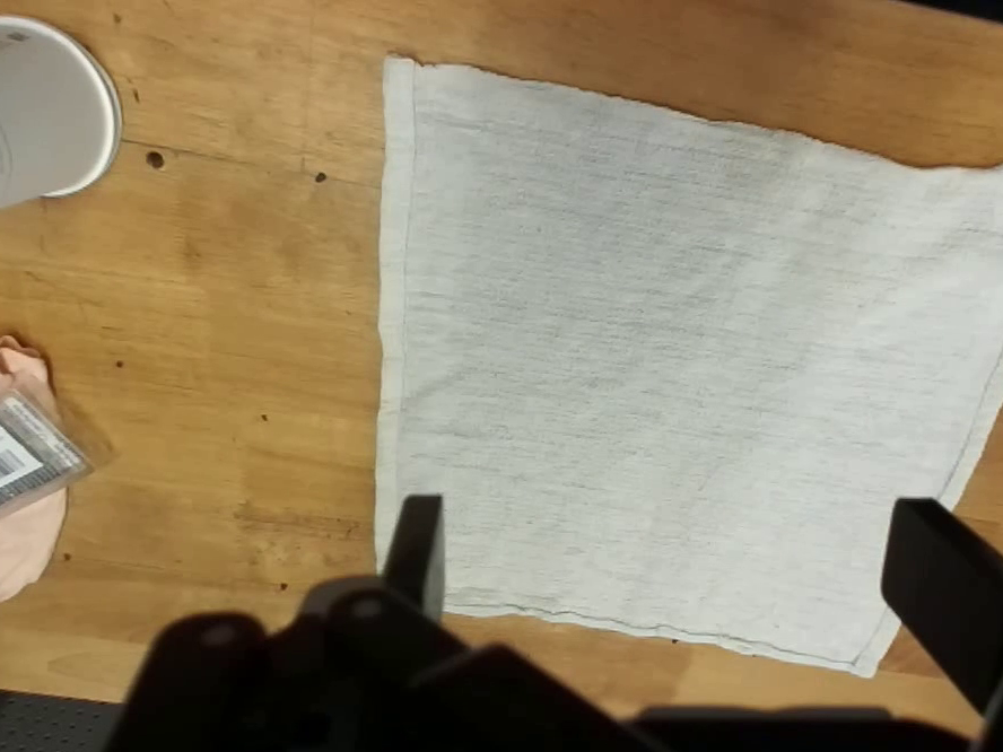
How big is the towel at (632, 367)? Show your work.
True span ~ 41.0 cm
Endpoints: (378, 326), (991, 425)
Span in pixels = sqrt((991 - 378)**2 + (425 - 326)**2) = 621 px
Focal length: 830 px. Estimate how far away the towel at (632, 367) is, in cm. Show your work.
Distance = focal length * true span / span in pixels = 830 * 41.0 / 621 = 54.8 cm
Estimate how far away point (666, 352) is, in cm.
52.5
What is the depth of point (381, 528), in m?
0.604
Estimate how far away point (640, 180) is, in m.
0.468
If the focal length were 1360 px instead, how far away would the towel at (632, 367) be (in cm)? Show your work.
Distance = focal length * true span / span in pixels = 1360 * 41.0 / 621 = 89.8 cm
